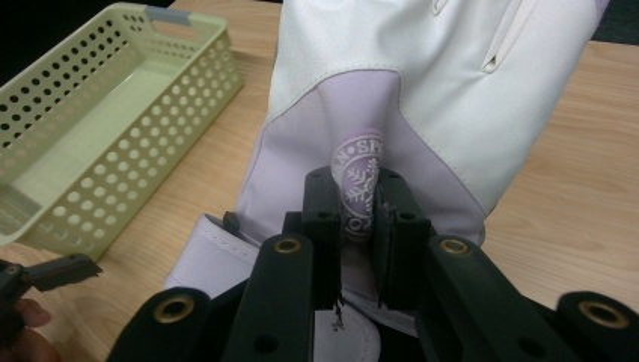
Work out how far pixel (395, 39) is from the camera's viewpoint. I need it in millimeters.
91

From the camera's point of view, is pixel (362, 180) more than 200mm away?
No

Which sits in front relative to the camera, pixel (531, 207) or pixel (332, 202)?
pixel (332, 202)

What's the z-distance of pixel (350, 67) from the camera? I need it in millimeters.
90

